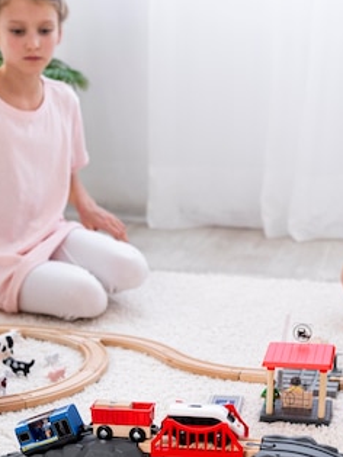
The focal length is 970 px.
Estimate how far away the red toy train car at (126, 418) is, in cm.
117.6
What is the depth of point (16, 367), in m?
1.640
